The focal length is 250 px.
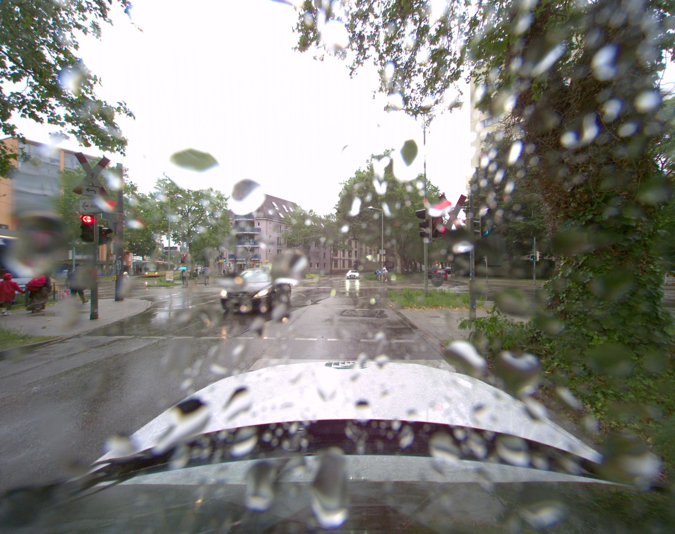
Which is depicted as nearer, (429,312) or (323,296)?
(429,312)

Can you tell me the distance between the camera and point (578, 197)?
2505 cm

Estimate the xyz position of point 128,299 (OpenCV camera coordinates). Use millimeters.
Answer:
(-10746, 1696, 12678)

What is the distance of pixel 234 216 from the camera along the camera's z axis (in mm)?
52611

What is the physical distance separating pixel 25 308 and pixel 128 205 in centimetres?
546

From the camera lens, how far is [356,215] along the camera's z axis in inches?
1370

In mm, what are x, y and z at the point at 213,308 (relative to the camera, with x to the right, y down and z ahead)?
(-4908, 1595, 9595)

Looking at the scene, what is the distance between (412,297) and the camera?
10.5 m

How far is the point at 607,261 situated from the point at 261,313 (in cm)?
4561

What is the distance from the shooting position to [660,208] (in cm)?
2325

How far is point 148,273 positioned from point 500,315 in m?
52.7

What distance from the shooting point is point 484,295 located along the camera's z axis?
9474mm

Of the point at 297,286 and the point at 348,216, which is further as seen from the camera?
the point at 348,216

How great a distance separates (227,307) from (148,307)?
15.4 ft

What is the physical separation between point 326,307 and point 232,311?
3.18m

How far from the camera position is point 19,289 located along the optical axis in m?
8.93

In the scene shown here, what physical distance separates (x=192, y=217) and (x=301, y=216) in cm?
2264

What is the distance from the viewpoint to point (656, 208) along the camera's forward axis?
2378 centimetres

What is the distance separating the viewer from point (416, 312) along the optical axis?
8323 millimetres

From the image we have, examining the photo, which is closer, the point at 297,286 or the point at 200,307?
the point at 200,307

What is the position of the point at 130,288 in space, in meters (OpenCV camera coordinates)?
(-12.45, 1.34, 14.88)

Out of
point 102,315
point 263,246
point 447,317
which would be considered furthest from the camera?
point 263,246

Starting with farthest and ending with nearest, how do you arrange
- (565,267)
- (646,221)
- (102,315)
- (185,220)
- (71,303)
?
(565,267), (185,220), (646,221), (71,303), (102,315)
